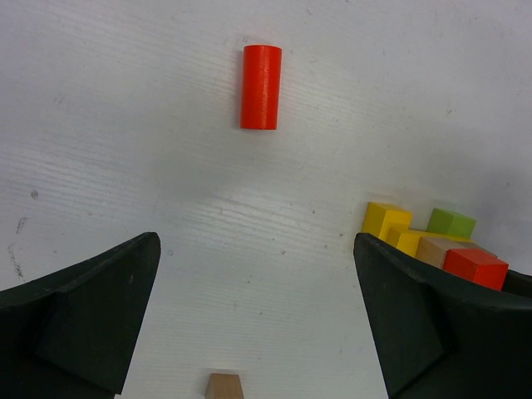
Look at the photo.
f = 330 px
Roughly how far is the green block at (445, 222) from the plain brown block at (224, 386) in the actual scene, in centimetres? Around 22.8cm
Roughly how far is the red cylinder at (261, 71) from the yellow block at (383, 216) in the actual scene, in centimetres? Around 13.9cm
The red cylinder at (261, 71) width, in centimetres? Around 2.3cm
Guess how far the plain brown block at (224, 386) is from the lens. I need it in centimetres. Around 26.3cm
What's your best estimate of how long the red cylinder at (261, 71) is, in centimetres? Around 5.0cm
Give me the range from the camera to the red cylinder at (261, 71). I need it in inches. Around 7.8in
